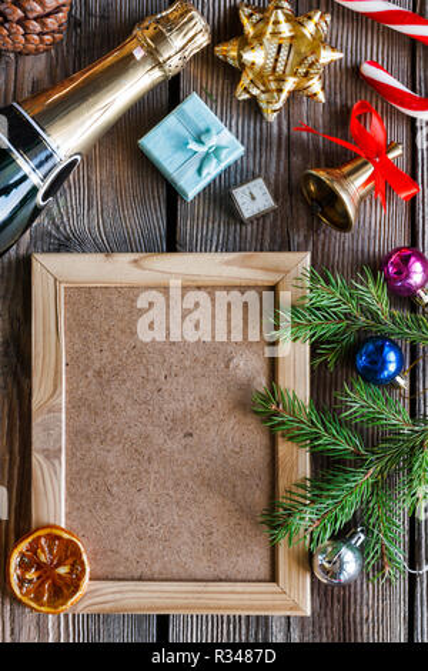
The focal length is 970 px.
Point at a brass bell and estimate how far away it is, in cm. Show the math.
Position in the image: (341, 190)
Endpoints: (313, 212), (401, 144)
Apparent size = sqrt((401 - 313)^2 + (212 - 144)^2) = 111 px
True size: about 7.5 cm
Depth = focal length * true size / apparent size = 970 * 7.5 / 111 = 65.5 cm
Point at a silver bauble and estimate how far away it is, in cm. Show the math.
Position in the image: (340, 560)
Endpoints: (320, 578), (364, 530)
Apparent size = sqrt((364 - 320)^2 + (578 - 530)^2) = 65 px
True size: about 4.3 cm
Depth = focal length * true size / apparent size = 970 * 4.3 / 65 = 64.2 cm
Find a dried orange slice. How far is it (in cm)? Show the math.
Position in the image: (49, 570)
Endpoints: (46, 611), (52, 527)
Apparent size = sqrt((52 - 46)^2 + (611 - 527)^2) = 84 px
True size: about 5.6 cm
Depth = focal length * true size / apparent size = 970 * 5.6 / 84 = 64.7 cm
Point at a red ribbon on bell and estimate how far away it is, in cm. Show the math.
Position in the image: (373, 153)
Endpoints: (350, 122), (410, 199)
Apparent size = sqrt((410 - 350)^2 + (199 - 122)^2) = 98 px
True size: about 6.6 cm
Depth = focal length * true size / apparent size = 970 * 6.6 / 98 = 65.3 cm
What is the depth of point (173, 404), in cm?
66.4
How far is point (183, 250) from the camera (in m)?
0.676
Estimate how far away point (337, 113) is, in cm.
68.2
